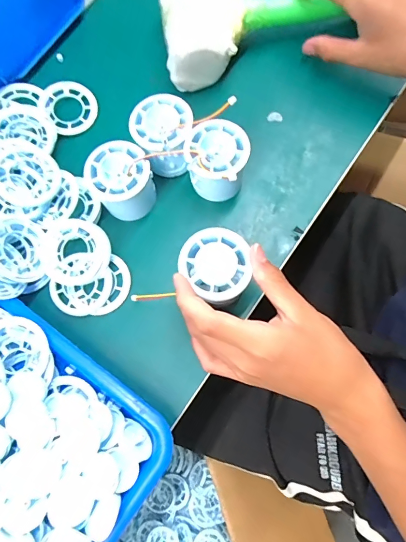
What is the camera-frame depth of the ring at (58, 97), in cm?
39.5
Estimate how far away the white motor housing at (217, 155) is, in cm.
34.6
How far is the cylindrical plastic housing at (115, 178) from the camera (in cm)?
34.5
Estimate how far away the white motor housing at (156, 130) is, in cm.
35.5
